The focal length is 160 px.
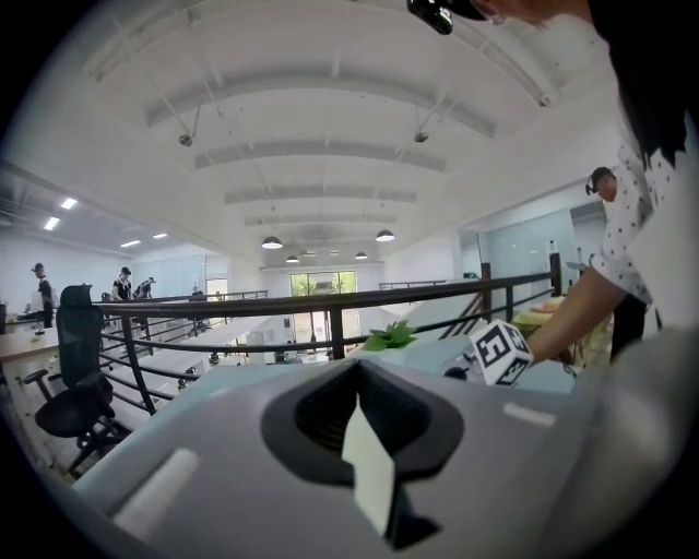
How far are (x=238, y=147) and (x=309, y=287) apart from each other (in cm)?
494.9

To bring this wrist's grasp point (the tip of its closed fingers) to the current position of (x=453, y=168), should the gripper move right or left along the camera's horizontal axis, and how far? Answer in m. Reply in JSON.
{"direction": "right", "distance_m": 2.570}

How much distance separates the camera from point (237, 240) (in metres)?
4.942

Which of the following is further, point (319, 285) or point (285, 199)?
point (319, 285)

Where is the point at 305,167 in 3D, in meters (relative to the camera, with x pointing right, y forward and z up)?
(-1.177, 3.393, 2.658)

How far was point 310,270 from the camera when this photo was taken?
6270 mm

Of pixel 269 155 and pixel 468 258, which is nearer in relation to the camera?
pixel 269 155

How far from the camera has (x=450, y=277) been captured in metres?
4.200

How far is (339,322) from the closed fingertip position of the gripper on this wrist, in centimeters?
70.3

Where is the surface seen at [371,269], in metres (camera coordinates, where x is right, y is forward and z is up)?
(0.695, 6.669, 0.413)

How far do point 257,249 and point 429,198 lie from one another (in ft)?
22.573

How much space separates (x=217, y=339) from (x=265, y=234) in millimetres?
4455

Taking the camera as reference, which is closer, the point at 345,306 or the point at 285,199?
the point at 345,306

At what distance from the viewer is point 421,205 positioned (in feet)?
16.467

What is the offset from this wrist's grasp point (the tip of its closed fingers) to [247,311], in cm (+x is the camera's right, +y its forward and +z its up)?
(-49.1, 54.9, -9.3)

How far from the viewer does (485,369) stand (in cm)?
19.1

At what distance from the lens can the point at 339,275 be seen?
6.485m

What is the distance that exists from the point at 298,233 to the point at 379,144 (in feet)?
14.079

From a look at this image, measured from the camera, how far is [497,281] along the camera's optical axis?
1005mm

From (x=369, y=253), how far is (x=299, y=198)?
3559 millimetres

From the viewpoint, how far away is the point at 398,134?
2604mm

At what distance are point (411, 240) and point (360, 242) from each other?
2.093m

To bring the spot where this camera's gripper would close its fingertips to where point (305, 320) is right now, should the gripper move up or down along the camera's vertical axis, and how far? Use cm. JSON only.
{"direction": "down", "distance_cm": 182.2}

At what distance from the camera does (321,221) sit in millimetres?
5561

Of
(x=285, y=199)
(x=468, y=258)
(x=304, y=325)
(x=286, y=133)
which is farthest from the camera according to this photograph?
(x=304, y=325)

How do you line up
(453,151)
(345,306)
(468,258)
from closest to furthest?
(345,306), (453,151), (468,258)

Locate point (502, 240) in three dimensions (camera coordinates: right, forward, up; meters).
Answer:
(4.533, 3.983, 1.183)
